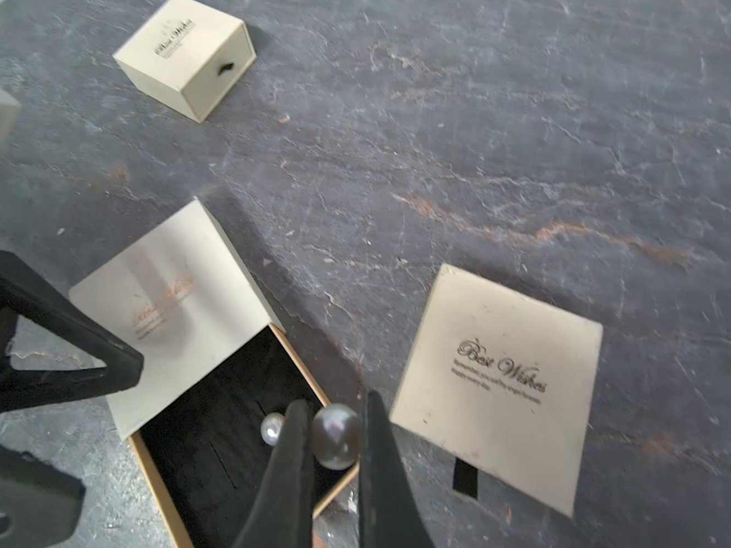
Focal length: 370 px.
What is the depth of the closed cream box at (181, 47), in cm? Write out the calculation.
Actual size ≈ 8.7 cm
Endpoints: (148, 19), (231, 89)
Apparent size = √((231 − 148)² + (89 − 19)²) = 109 px
Depth = focal length × actual size / apparent size = 370 × 8.7 / 109 = 29.5 cm
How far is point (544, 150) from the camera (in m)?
0.258
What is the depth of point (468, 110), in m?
0.279
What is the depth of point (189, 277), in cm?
21.6
